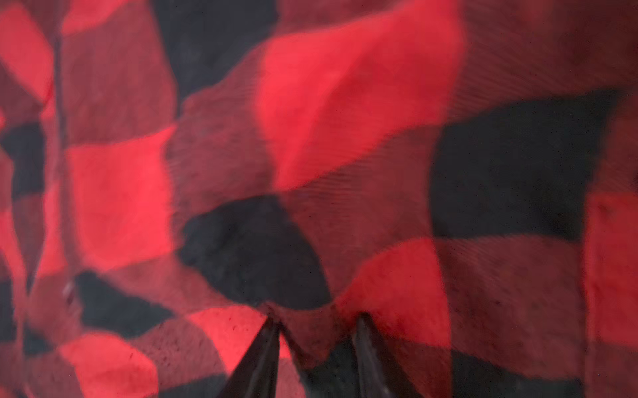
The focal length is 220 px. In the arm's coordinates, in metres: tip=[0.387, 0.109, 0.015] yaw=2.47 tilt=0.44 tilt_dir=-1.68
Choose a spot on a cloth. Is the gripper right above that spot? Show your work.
Cloth: at (275, 111)
Where the gripper would land: (314, 327)
Offset right in the image ≈ -0.011 m
Offset up in the image ≈ 0.081 m
Image right, in the arm's axes = (cos(yaw), sin(yaw)) = (cos(2.47), sin(2.47)) = (-0.783, 0.622)
Image up, in the arm's axes = (-sin(yaw), cos(yaw)) = (-0.622, -0.783)
Move = offset right * image right + offset up * image up = -0.011 * (-0.783, 0.622) + 0.081 * (-0.622, -0.783) = (-0.042, -0.070) m
Target = tip + move = (0.387, 0.109) + (-0.042, -0.070) = (0.345, 0.039) m
Length of the move = sqrt((-0.042)^2 + (-0.070)^2) = 0.082 m
Lined up (within 0.02 m)? 0.082 >= 0.02, so no
